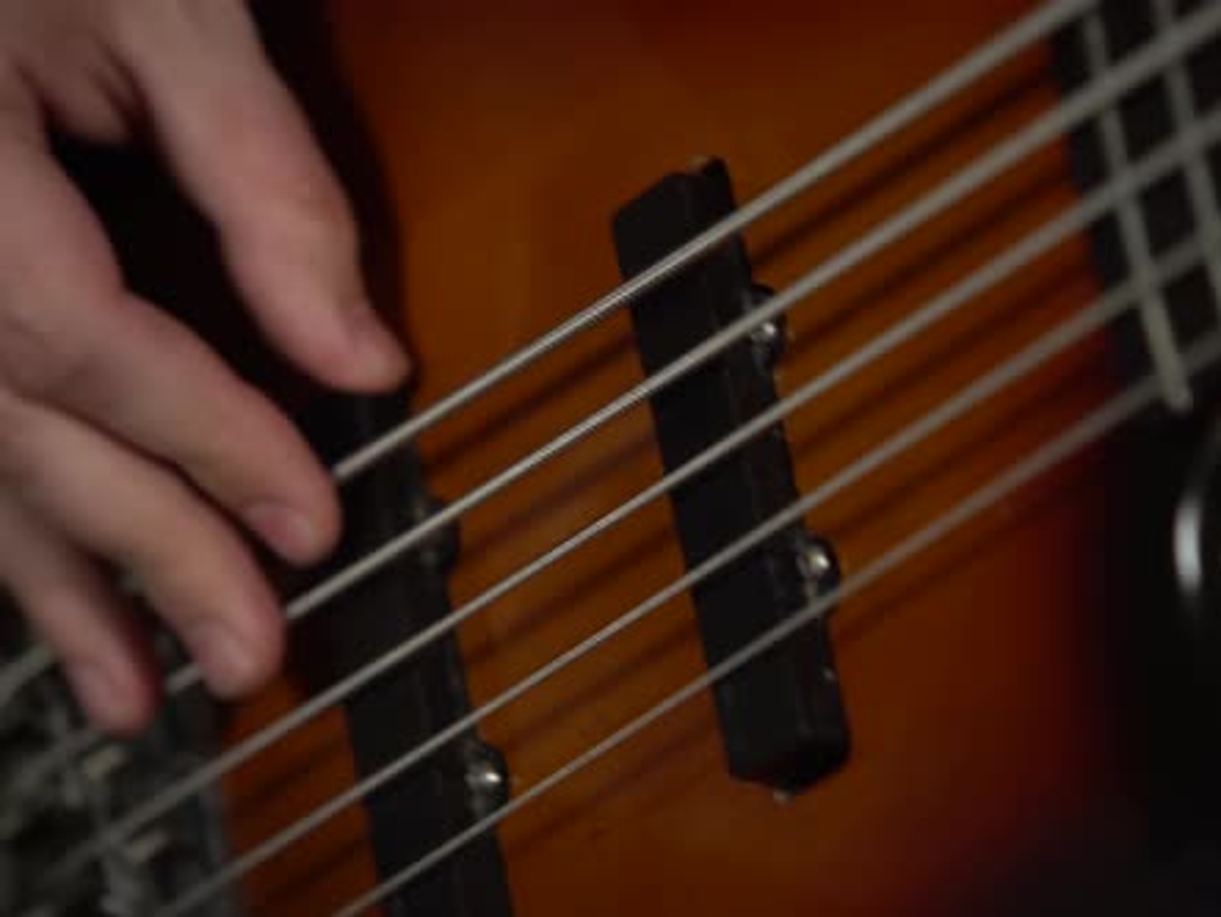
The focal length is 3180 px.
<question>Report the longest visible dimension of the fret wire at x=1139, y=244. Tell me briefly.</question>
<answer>About 0.065 m, I think.</answer>
